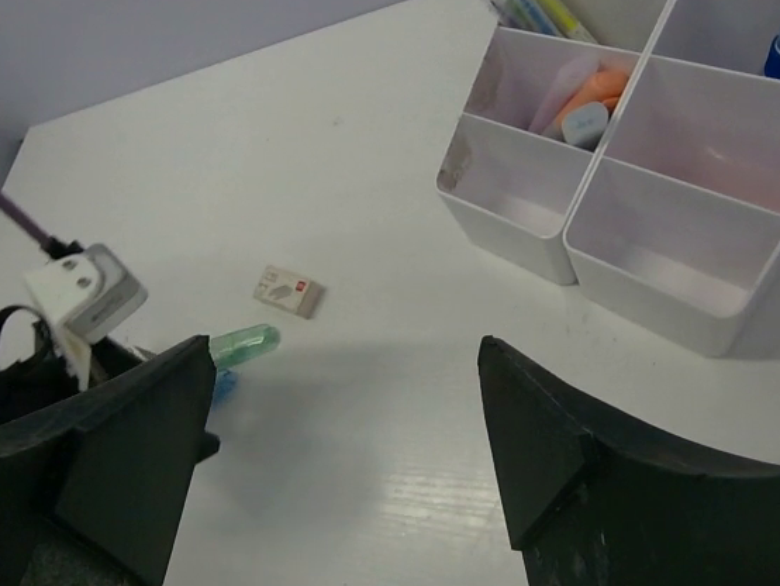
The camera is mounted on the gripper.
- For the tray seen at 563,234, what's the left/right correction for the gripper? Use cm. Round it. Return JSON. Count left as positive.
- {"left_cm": -11}
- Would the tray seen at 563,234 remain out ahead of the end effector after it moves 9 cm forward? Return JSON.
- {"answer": true}
